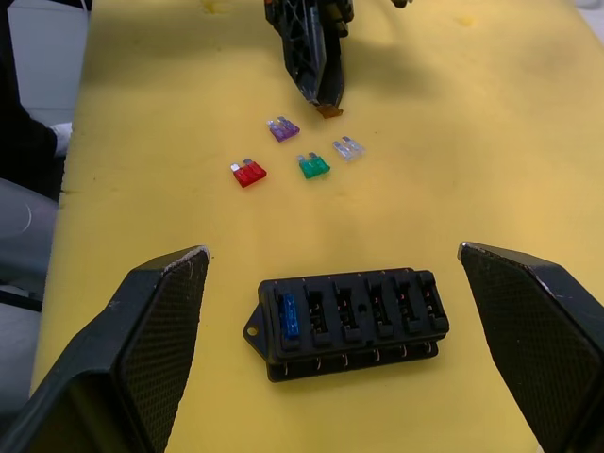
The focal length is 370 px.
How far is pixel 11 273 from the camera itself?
35.5cm

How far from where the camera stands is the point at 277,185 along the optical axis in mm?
241

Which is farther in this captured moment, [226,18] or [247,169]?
[226,18]

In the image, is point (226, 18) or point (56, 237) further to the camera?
point (226, 18)

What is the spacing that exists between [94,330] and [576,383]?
82mm

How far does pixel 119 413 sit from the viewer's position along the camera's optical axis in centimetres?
5.9

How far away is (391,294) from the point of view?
7.47 inches

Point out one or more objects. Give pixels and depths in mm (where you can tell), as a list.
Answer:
- clear fuse [348,148]
- green fuse [313,166]: 248 mm
- red fuse [249,173]: 235 mm
- purple fuse [283,128]: 262 mm
- fuse box [352,320]: 180 mm

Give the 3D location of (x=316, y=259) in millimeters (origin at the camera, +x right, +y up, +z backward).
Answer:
(8, -21, -223)

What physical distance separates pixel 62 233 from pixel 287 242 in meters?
0.125

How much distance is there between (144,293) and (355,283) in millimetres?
135

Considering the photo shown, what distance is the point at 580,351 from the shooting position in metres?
0.060

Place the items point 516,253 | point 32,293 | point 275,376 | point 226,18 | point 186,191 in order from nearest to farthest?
point 516,253 < point 275,376 < point 186,191 < point 226,18 < point 32,293

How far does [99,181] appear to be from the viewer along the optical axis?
21.5 cm

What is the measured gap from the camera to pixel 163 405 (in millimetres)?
70

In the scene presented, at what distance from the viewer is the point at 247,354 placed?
0.618ft

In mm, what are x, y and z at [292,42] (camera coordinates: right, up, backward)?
(-8, 127, -254)

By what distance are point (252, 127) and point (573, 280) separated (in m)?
0.223
